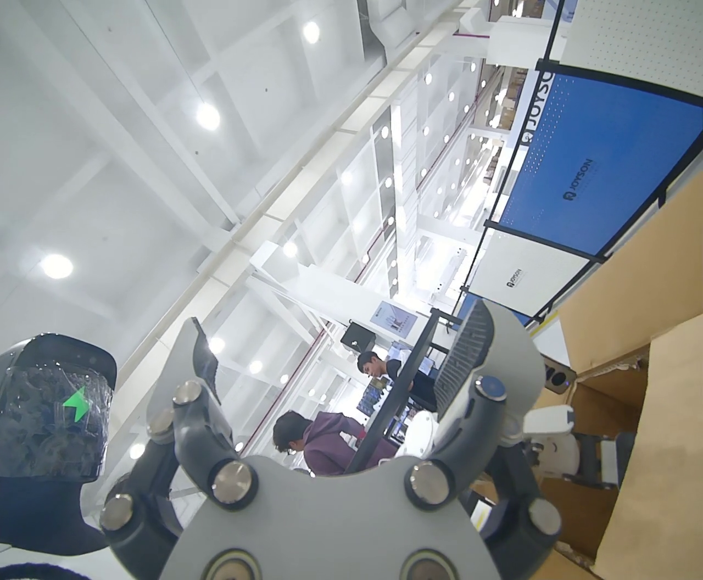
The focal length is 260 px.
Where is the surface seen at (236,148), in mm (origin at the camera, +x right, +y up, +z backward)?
(-1320, 1864, -3320)

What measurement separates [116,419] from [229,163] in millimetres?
3470

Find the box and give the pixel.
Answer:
(631, 329)

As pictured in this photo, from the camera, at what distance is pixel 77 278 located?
2.753 m

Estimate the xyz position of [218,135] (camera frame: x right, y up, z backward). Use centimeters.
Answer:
(-145.2, 189.5, -309.1)

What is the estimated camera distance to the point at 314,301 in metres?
3.935

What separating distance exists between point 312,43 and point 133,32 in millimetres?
2080

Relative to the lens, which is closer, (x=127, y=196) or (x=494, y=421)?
(x=494, y=421)

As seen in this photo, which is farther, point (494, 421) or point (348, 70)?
point (348, 70)

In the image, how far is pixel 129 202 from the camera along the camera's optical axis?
279.5cm

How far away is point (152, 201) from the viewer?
9.703ft

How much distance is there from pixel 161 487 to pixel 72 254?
12.276 ft

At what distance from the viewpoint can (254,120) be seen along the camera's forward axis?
326.3 centimetres

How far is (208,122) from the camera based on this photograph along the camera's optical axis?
2921mm

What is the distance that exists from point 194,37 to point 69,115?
4.551ft

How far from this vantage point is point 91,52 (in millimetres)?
1950

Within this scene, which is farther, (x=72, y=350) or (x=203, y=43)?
(x=203, y=43)

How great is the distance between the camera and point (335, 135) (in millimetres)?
3913
